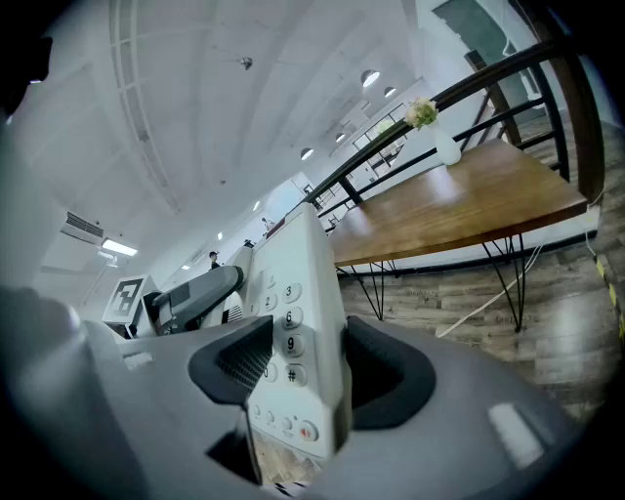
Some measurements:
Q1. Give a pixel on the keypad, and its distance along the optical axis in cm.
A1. column 292, row 336, 9.0 cm

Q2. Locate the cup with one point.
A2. I can't spot any cup.

